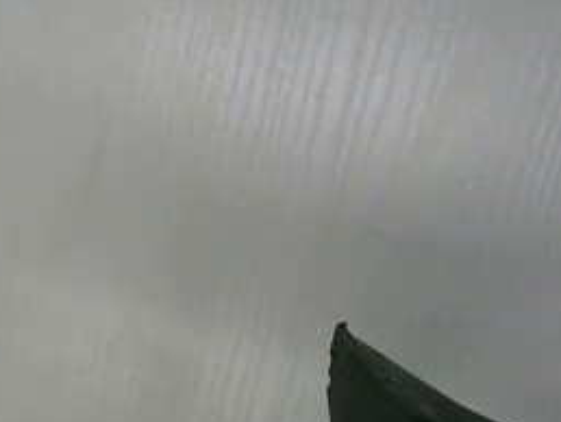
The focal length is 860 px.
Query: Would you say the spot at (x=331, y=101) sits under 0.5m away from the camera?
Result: Yes.
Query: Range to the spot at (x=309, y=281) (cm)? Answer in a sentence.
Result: The spot at (x=309, y=281) lies at roughly 25.3cm from the camera.
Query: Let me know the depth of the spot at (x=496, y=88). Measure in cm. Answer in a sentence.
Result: The spot at (x=496, y=88) is at a depth of 23.7cm.
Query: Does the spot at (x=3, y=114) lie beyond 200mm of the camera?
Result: Yes.
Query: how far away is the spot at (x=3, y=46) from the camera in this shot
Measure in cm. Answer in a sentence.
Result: From where the picture was taken, the spot at (x=3, y=46) is about 29.6cm away.
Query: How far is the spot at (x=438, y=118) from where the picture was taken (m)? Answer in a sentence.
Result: The distance from the camera to the spot at (x=438, y=118) is 0.242m.
